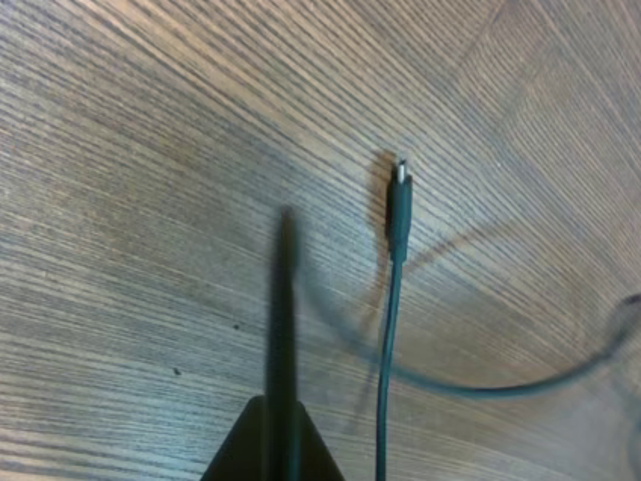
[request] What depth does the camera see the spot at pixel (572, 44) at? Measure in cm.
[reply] 21.9 centimetres
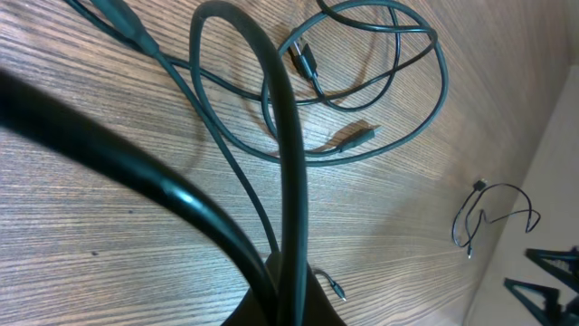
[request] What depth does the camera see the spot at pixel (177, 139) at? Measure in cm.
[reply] 15.8 centimetres
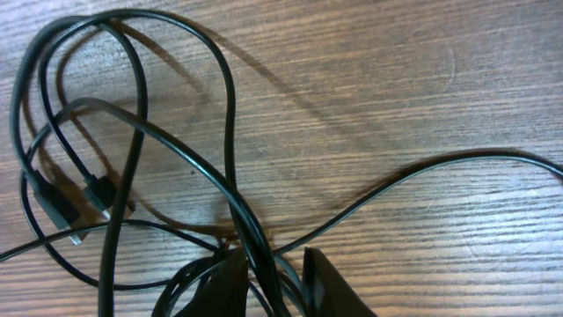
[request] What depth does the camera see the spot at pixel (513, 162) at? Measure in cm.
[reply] 13.4 centimetres
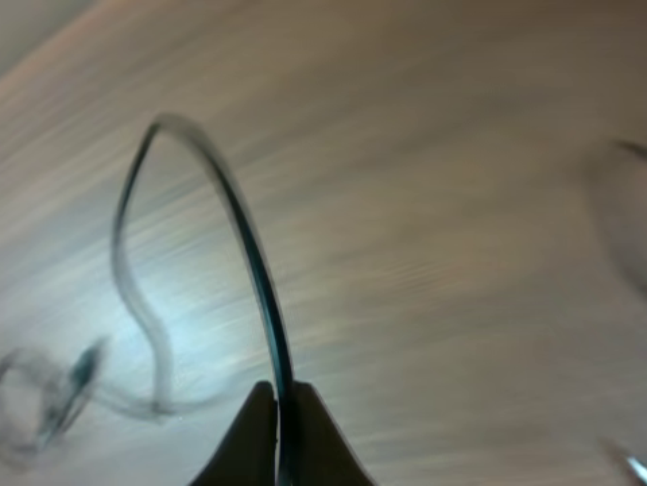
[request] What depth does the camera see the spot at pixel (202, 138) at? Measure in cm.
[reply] 36.6 centimetres
